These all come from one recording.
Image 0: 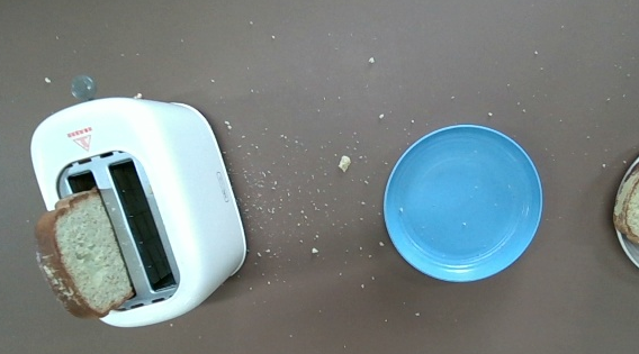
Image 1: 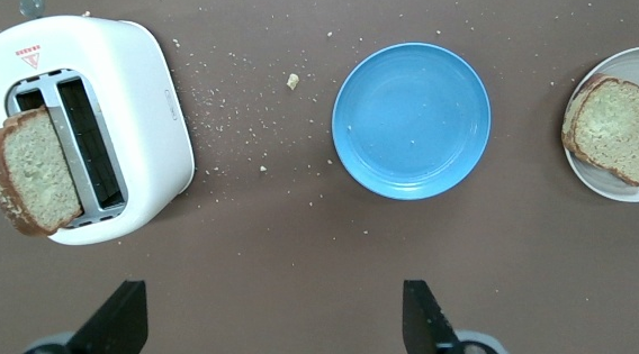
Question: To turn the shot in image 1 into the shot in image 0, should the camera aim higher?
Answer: yes

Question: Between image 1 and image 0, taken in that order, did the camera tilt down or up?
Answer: up

